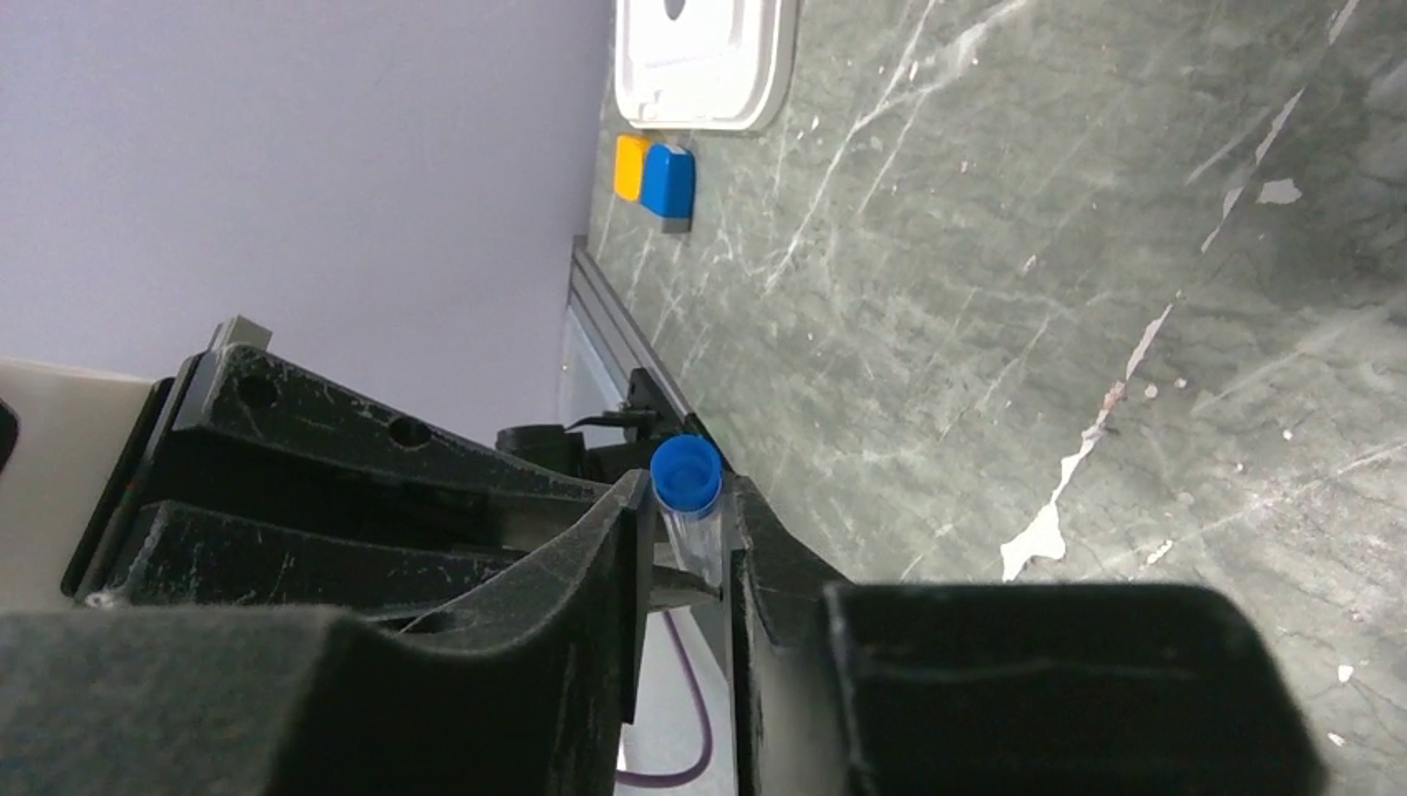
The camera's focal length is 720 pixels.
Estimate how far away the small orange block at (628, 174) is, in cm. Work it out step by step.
True size ≈ 4.5 cm
Edges: (626, 201), (633, 135)
Size in the image = √((633 − 626)² + (201 − 135)²) = 66 px
Depth = focal length × true size / size in the image = 720 × 4.5 / 66 = 49.1 cm
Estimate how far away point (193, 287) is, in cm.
56.5
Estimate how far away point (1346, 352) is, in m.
0.167
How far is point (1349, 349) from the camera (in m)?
0.166
